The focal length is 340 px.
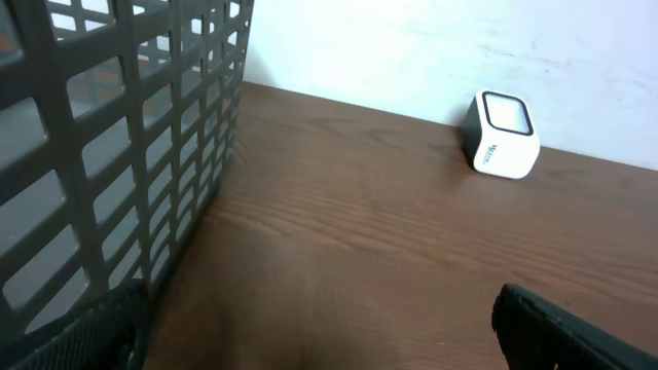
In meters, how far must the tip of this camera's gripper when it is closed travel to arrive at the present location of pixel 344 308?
0.190

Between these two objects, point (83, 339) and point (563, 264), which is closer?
point (83, 339)

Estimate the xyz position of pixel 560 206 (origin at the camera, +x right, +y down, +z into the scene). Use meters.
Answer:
(0.322, 0.028, 0.466)

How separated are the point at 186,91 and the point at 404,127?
0.435 meters

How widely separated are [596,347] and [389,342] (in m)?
0.216

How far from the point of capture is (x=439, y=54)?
54.1 centimetres

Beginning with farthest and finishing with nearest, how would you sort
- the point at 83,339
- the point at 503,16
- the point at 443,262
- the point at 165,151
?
1. the point at 503,16
2. the point at 443,262
3. the point at 165,151
4. the point at 83,339

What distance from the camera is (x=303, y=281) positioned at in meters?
0.286

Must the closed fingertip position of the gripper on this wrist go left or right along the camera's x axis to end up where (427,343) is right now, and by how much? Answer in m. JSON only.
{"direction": "right", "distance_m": 0.076}

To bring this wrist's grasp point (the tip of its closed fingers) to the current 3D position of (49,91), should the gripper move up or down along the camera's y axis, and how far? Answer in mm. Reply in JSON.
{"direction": "up", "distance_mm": 59}

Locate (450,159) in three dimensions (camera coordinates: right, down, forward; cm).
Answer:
(18.1, -4.0, 50.8)

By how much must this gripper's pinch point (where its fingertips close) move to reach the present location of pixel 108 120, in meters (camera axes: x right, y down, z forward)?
(-0.076, -0.056, 0.019)

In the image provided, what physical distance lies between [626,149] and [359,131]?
51.3 cm

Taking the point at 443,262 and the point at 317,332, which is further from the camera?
the point at 443,262

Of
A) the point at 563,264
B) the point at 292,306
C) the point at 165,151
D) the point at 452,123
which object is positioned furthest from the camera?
the point at 452,123

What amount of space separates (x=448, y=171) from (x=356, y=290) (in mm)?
265

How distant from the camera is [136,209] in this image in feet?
0.508

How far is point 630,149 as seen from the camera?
61.3cm

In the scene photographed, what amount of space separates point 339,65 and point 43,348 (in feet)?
1.831

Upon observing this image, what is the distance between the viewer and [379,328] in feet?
0.871

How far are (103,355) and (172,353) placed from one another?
0.583ft

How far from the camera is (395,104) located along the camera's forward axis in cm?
59.4

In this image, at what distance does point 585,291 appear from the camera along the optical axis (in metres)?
0.342

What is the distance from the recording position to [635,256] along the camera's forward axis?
40.6cm

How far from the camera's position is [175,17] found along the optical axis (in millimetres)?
142

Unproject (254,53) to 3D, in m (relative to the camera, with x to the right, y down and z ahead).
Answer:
(-0.130, -0.222, 0.560)

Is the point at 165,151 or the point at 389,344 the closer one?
the point at 165,151
